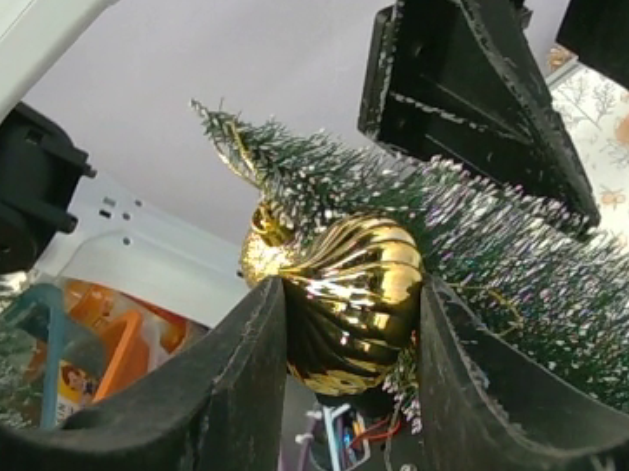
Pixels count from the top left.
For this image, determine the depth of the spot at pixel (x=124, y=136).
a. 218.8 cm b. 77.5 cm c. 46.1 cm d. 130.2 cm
b.
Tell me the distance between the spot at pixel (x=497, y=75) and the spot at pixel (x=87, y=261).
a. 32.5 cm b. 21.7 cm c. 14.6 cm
a.
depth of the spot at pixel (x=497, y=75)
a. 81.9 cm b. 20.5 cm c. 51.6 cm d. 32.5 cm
b.
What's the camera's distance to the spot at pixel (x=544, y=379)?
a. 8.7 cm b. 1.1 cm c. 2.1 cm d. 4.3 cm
a.
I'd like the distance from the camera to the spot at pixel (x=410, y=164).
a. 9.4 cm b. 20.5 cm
b.
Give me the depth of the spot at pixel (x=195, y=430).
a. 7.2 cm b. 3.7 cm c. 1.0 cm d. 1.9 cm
a.
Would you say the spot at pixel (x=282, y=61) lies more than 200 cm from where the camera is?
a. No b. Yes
a.
